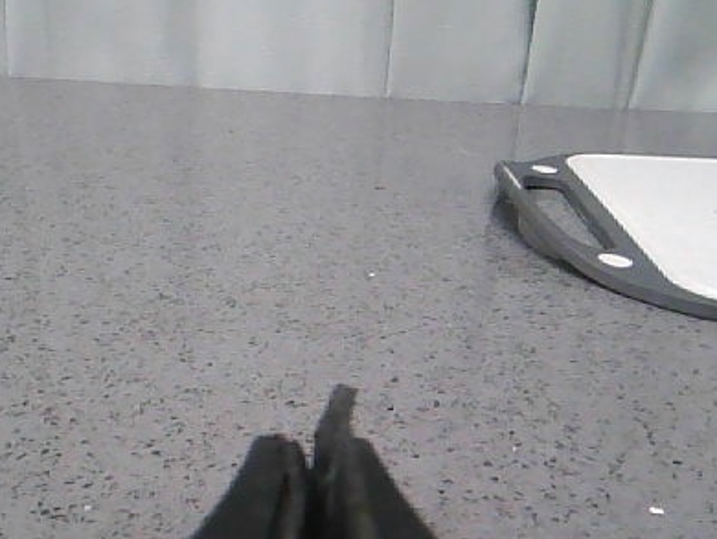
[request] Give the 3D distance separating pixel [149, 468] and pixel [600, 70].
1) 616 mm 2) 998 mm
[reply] 1
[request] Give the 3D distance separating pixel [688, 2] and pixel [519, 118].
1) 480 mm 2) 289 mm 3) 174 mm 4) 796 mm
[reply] 3
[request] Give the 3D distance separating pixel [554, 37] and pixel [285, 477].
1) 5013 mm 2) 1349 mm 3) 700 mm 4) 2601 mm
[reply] 3
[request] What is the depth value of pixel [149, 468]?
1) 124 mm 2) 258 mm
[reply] 2
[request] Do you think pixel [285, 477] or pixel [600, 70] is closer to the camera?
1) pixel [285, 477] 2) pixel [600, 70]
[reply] 1
